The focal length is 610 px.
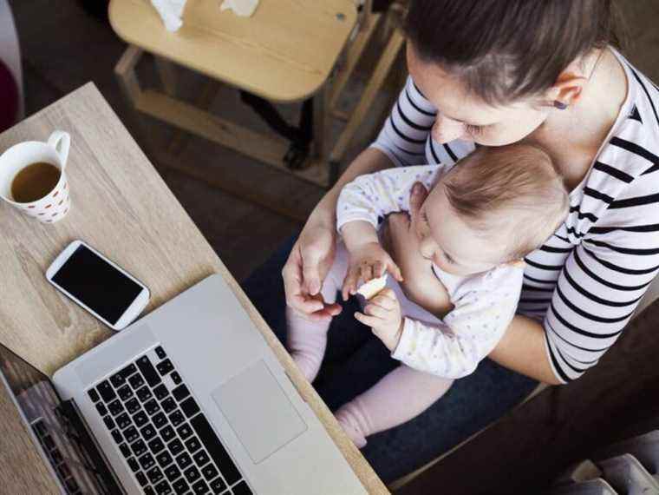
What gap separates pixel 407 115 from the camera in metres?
1.08

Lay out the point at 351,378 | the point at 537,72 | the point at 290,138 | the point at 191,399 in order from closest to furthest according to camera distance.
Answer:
the point at 537,72 < the point at 191,399 < the point at 351,378 < the point at 290,138

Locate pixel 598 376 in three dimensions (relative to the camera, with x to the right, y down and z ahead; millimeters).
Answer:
(739, 353, 1687)

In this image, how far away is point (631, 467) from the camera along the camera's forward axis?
3.71 ft

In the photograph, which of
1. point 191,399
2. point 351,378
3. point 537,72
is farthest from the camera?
point 351,378

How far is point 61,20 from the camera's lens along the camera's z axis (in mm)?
2074

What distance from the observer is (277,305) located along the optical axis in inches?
46.2

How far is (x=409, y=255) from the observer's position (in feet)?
3.42

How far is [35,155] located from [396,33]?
1.18 m

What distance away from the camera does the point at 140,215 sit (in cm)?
95

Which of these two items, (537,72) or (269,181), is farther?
(269,181)

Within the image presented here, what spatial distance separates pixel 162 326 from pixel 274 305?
316 mm

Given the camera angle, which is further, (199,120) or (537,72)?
(199,120)

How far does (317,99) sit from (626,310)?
0.84m

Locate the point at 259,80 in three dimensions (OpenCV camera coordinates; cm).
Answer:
(-15, -36, 131)

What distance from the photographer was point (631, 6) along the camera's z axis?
2049mm

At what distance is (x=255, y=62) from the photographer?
1.33 metres

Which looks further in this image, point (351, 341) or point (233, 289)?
point (351, 341)

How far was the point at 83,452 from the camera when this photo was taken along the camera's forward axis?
800mm

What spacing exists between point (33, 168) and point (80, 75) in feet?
4.00

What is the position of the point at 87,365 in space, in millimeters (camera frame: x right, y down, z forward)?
(-342, 166, 868)

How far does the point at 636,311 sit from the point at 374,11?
113 centimetres

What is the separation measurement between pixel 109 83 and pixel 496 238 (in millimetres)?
1571
